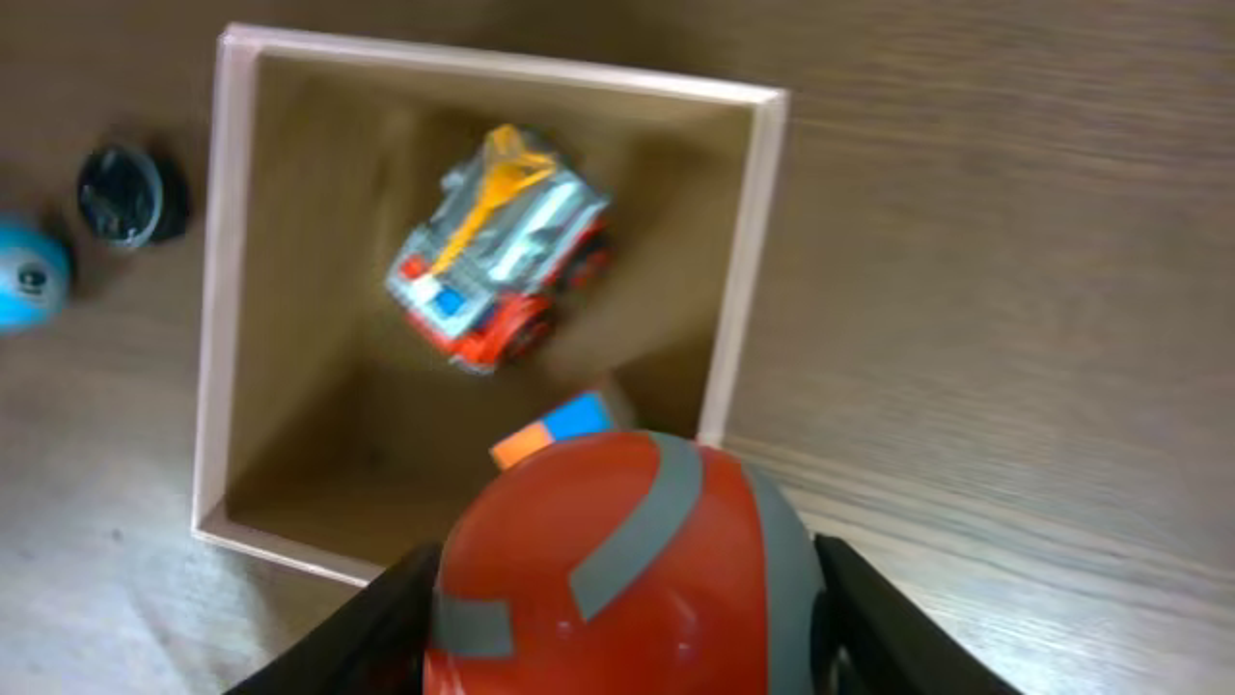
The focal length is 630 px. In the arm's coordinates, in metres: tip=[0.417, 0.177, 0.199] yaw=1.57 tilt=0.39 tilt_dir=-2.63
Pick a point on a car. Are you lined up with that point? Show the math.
Car: at (508, 248)
Spot straight below the gripper: (610, 575)
Error right in the image ~ -0.069 m
Error up in the image ~ 0.058 m
Image right, in the arm's axes = (cos(yaw), sin(yaw)) = (cos(1.57), sin(1.57)) = (0.001, 1.000)
Image up, in the arm's axes = (-sin(yaw), cos(yaw)) = (-1.000, 0.001)
Move = error right * image right + error up * image up = -0.069 * (0.001, 1.000) + 0.058 * (-1.000, 0.001) = (-0.058, -0.069) m
Target = tip + move = (0.417, 0.177) + (-0.058, -0.069) = (0.359, 0.108) m
Length of the move = sqrt((-0.058)**2 + (-0.069)**2) = 0.090 m
Lined up (within 0.02 m)? 0.090 >= 0.02, so no
